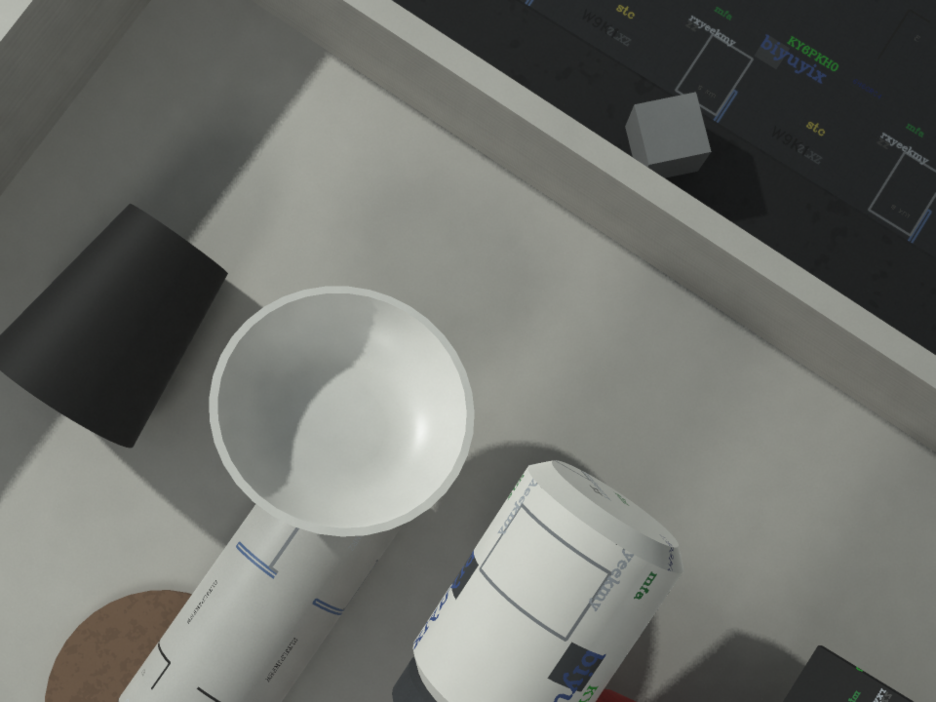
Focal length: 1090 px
distance between the bowl at (x=341, y=410) and the cup at (x=113, y=326) ... 9 cm.
the spot at pixel (x=565, y=259) distance from lens ... 48 cm.
Distance (the spot at pixel (x=565, y=259), the block at (x=669, y=135)) ... 7 cm.
the cup at (x=113, y=326) camera range ... 42 cm.
depth to the bowl at (x=341, y=410) ... 42 cm.
the block at (x=669, y=135) distance from viewpoint ... 47 cm.
3D dist the spot at pixel (x=29, y=111) to the spot at pixel (x=721, y=444) ... 33 cm.
measured distance the spot at pixel (x=921, y=414) to the spot at pixel (x=105, y=295) ... 33 cm.
